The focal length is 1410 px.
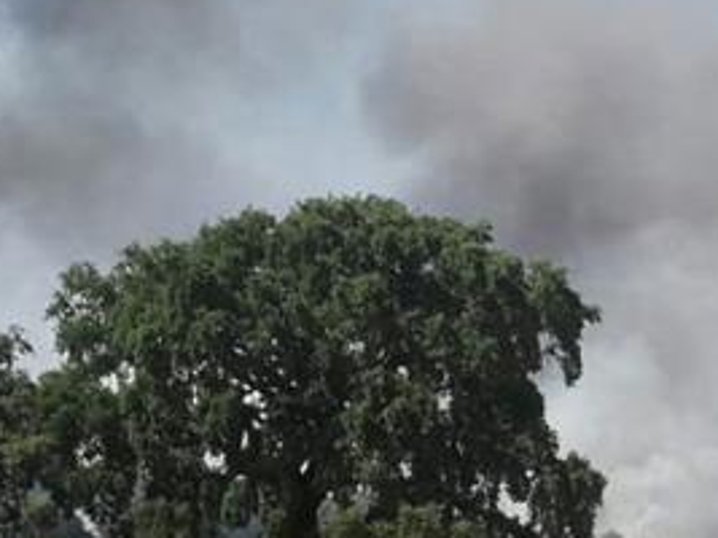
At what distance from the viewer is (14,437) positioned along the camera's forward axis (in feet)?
106

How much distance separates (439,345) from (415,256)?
10.5 ft

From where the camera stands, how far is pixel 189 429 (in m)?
34.1

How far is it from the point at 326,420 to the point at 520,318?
5.65 meters

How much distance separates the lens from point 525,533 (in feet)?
117

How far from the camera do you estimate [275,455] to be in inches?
1344

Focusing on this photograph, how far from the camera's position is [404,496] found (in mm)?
33320

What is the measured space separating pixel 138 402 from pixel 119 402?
1.48 ft

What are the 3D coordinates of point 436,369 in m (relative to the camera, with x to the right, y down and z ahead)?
(1.90, 2.46, 34.35)

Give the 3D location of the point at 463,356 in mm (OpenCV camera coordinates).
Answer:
(2508, 2097, 33737)

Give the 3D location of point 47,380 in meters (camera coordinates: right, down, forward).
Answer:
(-7.72, 2.77, 35.00)

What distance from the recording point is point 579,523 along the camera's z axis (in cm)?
3636

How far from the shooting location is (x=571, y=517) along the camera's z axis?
36.1m

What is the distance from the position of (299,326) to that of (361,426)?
311 centimetres

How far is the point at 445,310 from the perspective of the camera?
117ft

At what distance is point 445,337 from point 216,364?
5.52m

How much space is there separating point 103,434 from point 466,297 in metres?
9.60

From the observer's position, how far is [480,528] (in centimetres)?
3309
